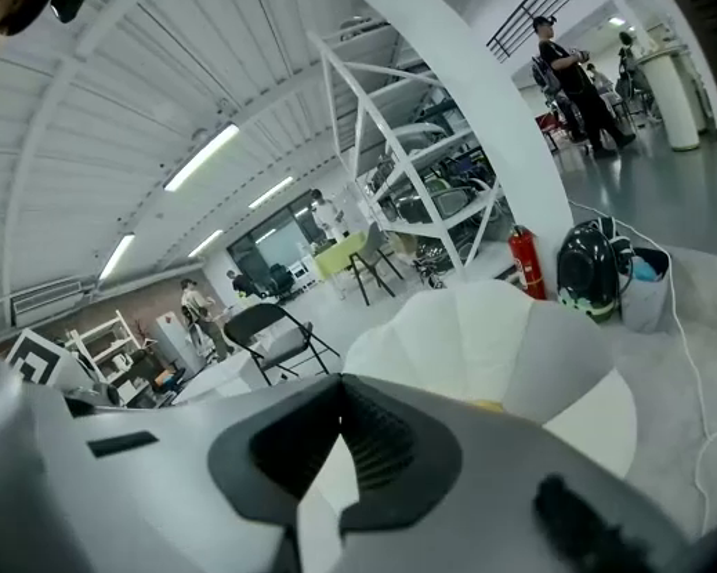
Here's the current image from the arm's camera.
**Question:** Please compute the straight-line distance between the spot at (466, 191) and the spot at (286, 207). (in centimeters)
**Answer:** ~443.6 centimeters

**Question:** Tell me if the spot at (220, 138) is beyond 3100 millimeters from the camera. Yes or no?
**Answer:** no

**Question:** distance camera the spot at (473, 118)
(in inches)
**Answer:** ~33.3 inches

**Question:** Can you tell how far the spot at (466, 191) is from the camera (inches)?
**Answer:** ~47.9 inches

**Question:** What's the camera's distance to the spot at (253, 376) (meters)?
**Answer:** ~1.430 meters

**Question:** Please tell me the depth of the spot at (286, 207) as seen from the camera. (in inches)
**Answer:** ~184.1 inches

